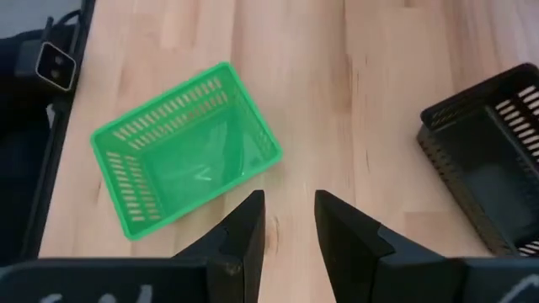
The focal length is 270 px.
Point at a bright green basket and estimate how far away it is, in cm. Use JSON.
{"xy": [191, 143], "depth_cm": 30.5}
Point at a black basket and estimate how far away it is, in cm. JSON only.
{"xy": [477, 135], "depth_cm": 28.0}
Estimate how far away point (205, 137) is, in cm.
30.5
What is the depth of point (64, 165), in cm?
31.2
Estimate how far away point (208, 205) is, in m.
0.285
